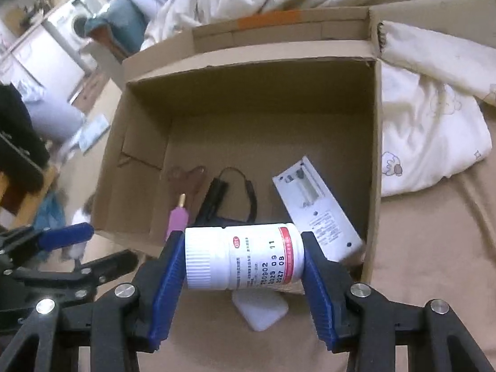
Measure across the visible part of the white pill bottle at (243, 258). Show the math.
Actual size ≈ 2.7 cm
Edge pixels: (242, 225), (245, 288)
Size in the image = sqrt((245 - 242)^2 + (288 - 225)^2) = 63 px
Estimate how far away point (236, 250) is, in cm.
10.9
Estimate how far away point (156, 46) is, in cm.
35.4
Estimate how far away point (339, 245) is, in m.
0.21
